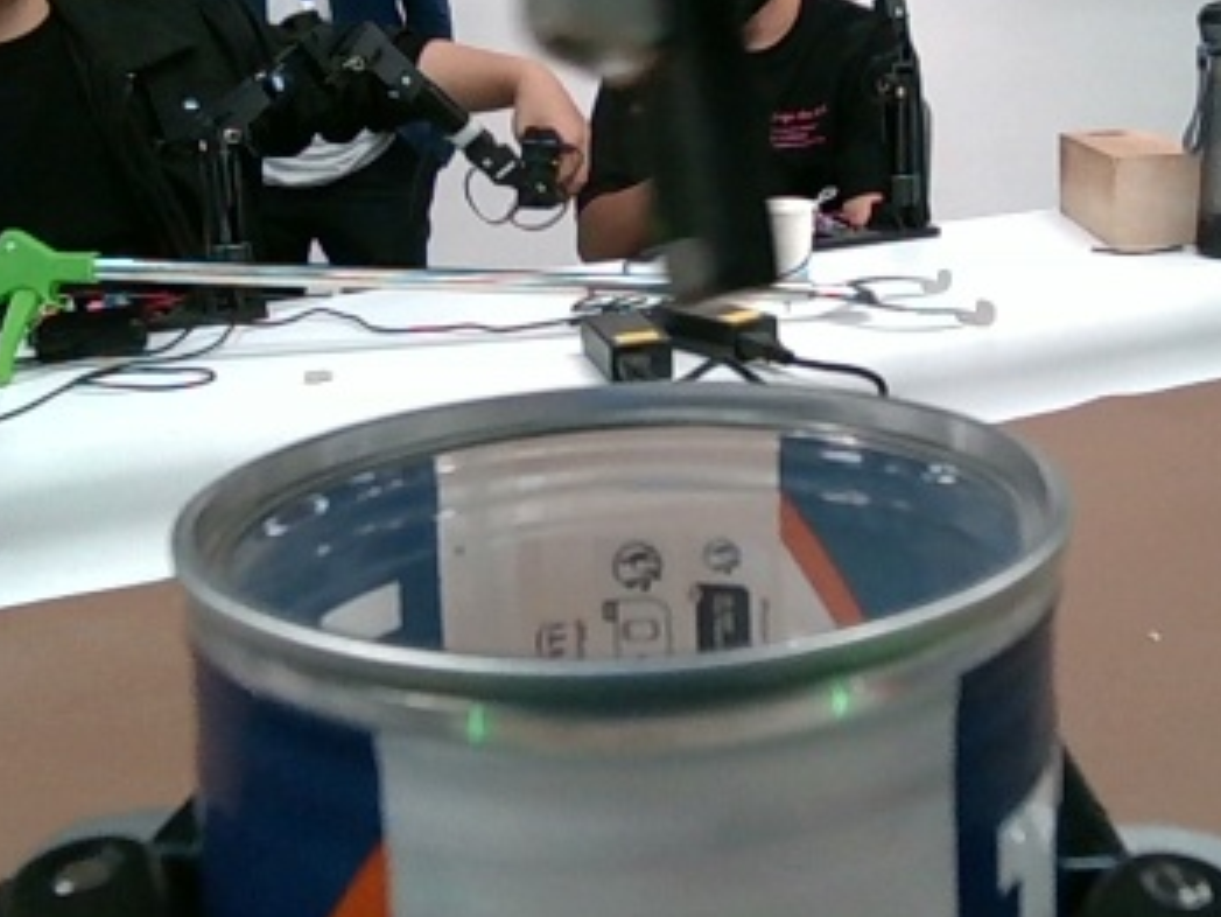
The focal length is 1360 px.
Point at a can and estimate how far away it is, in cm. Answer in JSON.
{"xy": [631, 761], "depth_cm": 8.6}
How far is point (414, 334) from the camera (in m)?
1.109
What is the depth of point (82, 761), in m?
0.465
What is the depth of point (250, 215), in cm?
137.6
